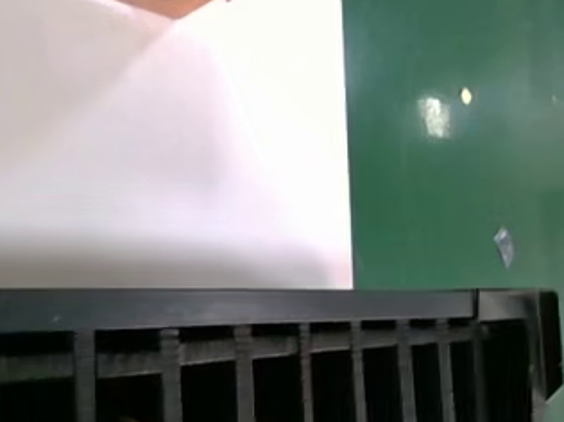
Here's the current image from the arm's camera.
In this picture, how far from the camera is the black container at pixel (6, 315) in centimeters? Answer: 21.3 cm
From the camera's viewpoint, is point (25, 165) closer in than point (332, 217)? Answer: yes
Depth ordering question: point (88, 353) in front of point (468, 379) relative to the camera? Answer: yes
